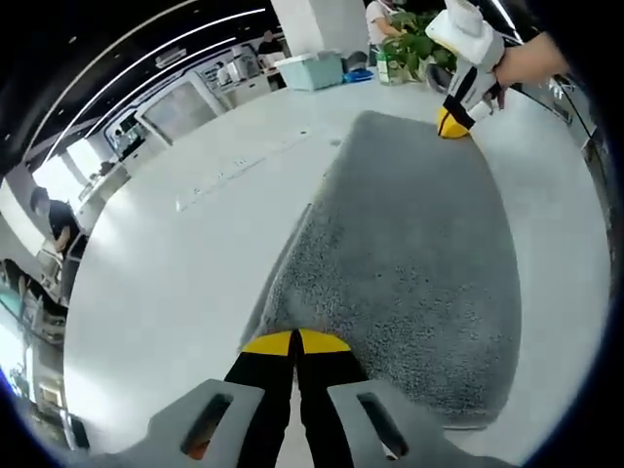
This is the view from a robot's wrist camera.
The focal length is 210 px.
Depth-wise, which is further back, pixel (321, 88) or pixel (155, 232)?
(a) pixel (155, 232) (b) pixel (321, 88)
(b)
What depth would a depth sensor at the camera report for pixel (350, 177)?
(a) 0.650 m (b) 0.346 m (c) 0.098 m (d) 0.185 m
(d)
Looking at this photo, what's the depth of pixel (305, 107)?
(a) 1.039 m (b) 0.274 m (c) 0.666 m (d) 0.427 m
(d)
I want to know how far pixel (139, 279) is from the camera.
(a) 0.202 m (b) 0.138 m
(a)
